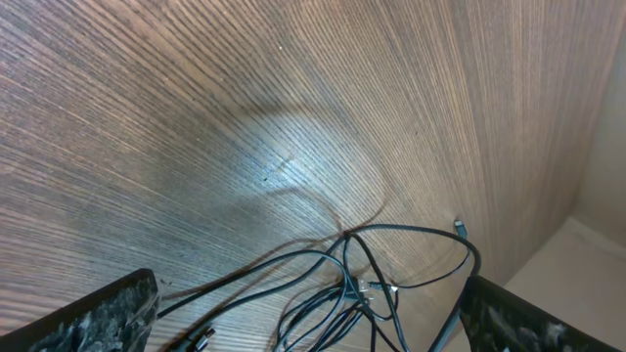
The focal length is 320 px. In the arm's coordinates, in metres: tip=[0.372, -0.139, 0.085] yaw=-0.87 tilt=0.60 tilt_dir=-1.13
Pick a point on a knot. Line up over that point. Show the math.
Knot: pixel (346, 289)
Spot straight below the gripper: (207, 149)
Offset right in the picture ≈ 0.111 m
Offset up in the picture ≈ -0.201 m
Picture right, in the arm's axes = (cos(yaw), sin(yaw)) = (cos(-0.87), sin(-0.87)) = (0.645, -0.764)
Picture up, in the arm's axes = (-sin(yaw), cos(yaw)) = (0.764, 0.645)
Move = offset right × picture right + offset up × picture up = 0.111 × (0.645, -0.764) + (-0.201) × (0.764, 0.645) = (-0.082, -0.214) m
New position = tip + move = (0.372, -0.139) + (-0.082, -0.214) = (0.290, -0.353) m
Length of the move = √((-0.082)² + (-0.214)²) = 0.229 m
Lined up to begin with (within 0.02 m)? 0.229 ≥ 0.02, so no
